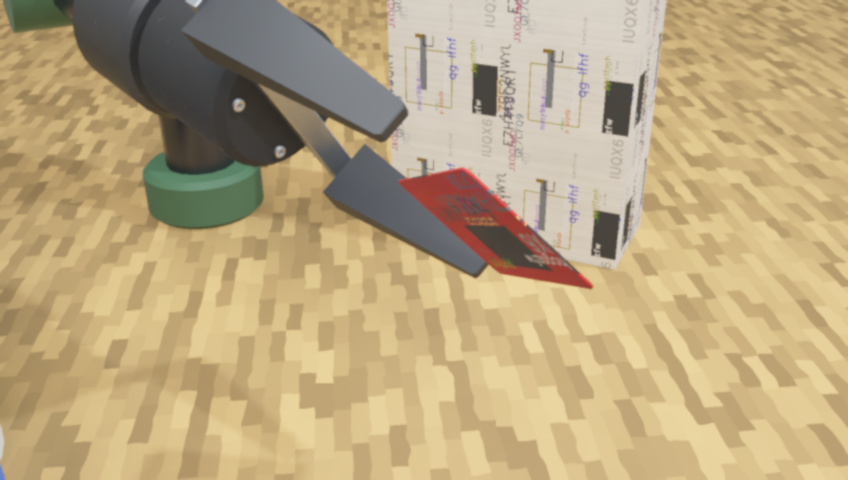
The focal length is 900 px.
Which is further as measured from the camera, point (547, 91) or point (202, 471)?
point (547, 91)

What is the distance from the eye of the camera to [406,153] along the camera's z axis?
1.938 ft

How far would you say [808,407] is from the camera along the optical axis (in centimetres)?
44.2

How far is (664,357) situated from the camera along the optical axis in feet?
1.57

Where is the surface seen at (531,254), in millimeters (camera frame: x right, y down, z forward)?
(34, 5, 284)

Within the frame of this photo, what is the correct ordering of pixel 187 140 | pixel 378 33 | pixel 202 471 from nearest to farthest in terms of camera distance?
pixel 202 471 → pixel 187 140 → pixel 378 33

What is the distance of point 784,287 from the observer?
1.778ft

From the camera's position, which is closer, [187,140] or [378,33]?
[187,140]

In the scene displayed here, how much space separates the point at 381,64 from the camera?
0.95m

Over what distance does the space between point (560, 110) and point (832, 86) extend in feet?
1.54

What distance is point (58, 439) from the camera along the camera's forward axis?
42.6 cm

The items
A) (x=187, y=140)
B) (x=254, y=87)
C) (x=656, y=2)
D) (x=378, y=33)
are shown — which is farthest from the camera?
(x=378, y=33)

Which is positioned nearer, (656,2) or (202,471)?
(202,471)

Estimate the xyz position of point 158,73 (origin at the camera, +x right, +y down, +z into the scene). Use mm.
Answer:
(-107, -67, 361)

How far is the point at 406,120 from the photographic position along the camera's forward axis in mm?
580

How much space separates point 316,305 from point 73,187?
0.26 m

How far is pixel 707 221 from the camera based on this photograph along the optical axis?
2.033 feet

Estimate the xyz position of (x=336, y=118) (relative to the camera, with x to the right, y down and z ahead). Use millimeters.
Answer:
(-27, -38, 277)

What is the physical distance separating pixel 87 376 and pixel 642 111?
1.148ft

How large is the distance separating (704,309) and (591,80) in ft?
0.48

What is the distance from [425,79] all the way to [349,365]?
7.52 inches

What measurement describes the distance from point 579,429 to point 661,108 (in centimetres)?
46.6

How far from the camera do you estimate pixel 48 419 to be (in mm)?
440
